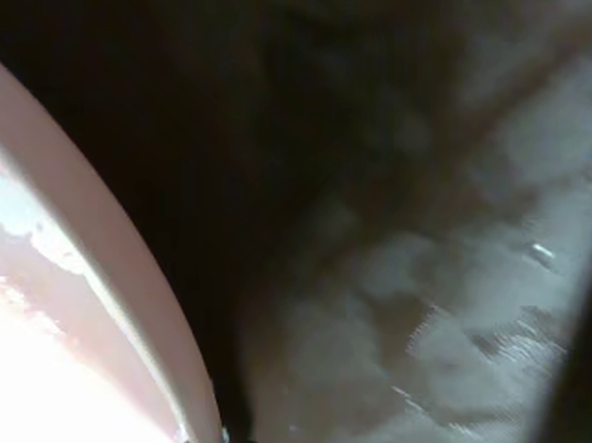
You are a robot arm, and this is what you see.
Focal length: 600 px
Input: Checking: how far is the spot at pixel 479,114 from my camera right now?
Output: 6.7 cm.
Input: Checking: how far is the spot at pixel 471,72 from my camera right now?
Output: 6.5 cm.
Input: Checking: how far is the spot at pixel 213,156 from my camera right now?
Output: 7.5 cm.
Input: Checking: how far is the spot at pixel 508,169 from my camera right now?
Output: 6.9 cm.
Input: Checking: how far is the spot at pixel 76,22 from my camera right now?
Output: 7.0 cm.
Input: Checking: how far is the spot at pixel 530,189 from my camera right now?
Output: 7.0 cm.
